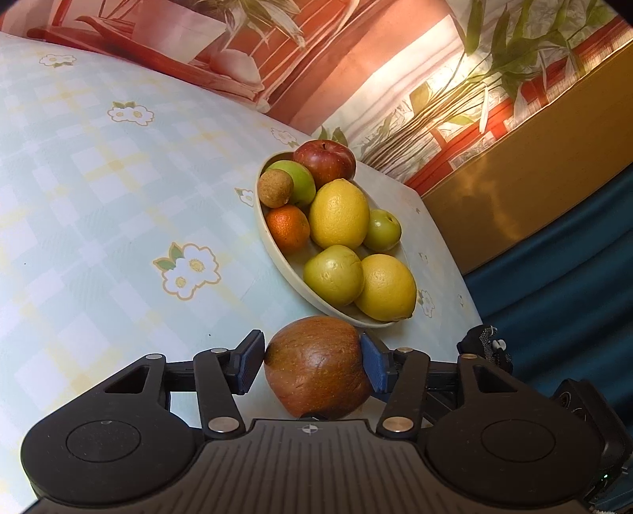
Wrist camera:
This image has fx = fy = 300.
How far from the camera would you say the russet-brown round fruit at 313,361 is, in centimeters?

approximately 13.5cm

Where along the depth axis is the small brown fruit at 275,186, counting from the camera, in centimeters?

approximately 20.2cm

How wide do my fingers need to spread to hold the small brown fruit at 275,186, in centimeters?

approximately 2.5cm

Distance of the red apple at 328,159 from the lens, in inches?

approximately 10.1in

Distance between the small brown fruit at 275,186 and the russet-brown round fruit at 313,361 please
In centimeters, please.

approximately 12.4cm

